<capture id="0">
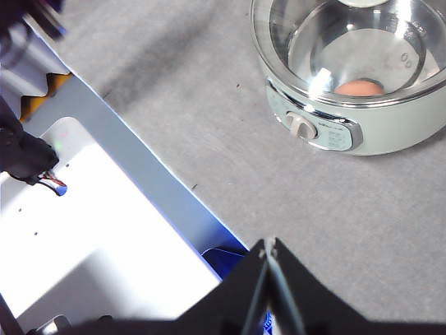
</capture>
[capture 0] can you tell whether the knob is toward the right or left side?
right
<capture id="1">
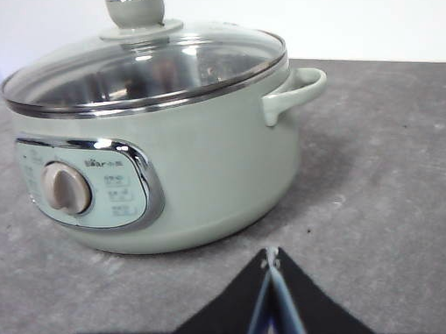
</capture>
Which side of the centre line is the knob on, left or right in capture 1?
left
